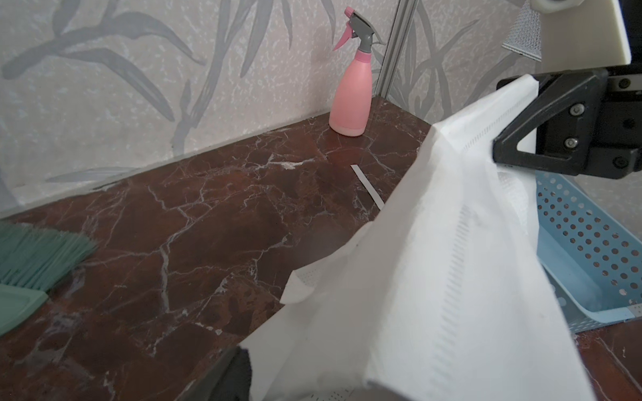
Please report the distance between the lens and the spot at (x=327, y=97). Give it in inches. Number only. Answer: 27.1
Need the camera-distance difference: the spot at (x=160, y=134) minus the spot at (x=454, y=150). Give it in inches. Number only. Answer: 11.7
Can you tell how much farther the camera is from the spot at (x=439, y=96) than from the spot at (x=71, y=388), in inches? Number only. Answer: 20.5
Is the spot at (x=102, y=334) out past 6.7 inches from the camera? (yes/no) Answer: yes
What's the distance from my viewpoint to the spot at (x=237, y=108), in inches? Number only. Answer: 20.4
